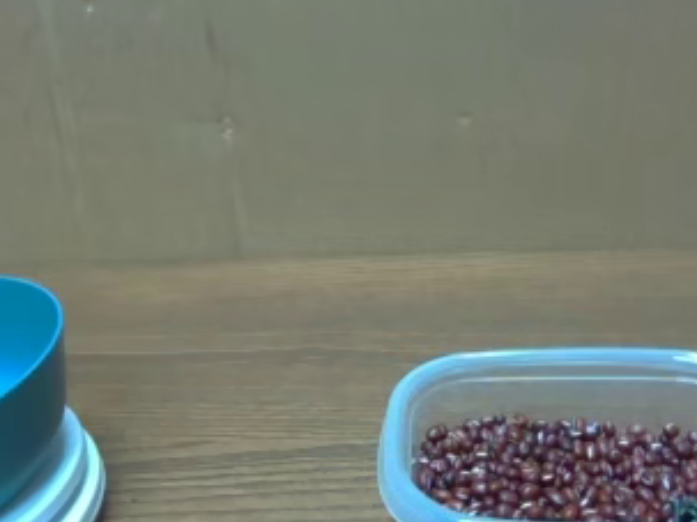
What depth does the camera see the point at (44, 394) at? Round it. 32 cm
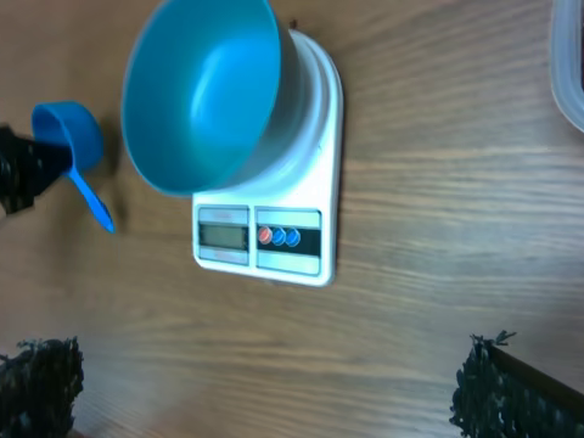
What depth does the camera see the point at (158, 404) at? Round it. 43 cm
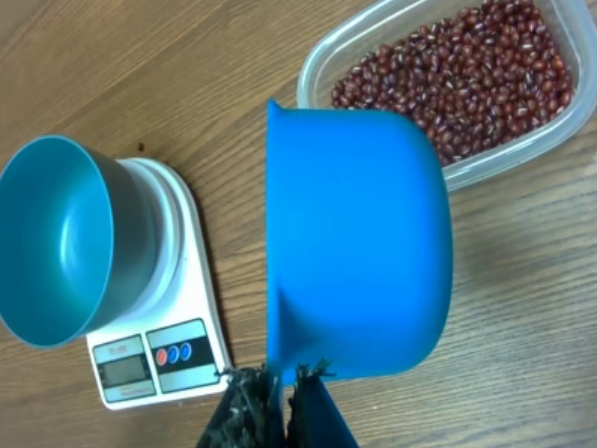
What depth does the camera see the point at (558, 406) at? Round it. 29 cm
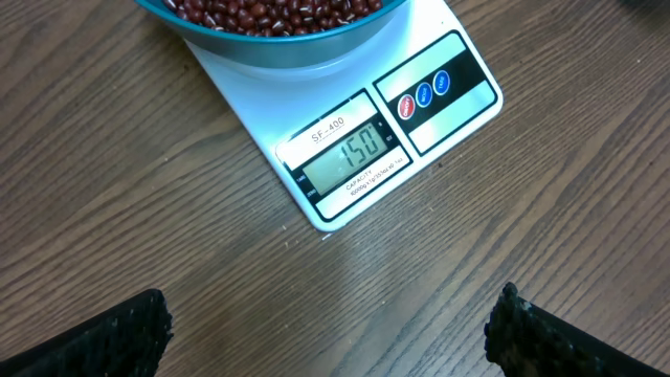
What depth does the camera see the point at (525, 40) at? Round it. 25 cm
